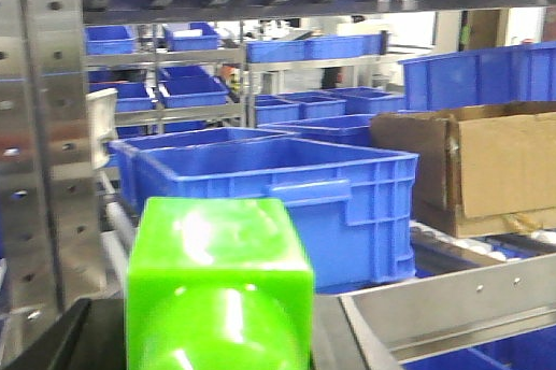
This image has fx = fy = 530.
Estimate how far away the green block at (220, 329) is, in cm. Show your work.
True span ≈ 3.0 cm
Endpoints: (125, 329), (311, 329)
Span in the image = 311 − 125 = 186 px
Distance from the camera = focal length × true span / span in the image = 530 × 3.0 / 186 = 8.5 cm
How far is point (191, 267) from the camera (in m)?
0.084
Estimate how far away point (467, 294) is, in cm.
71.2
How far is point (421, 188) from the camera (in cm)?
93.0
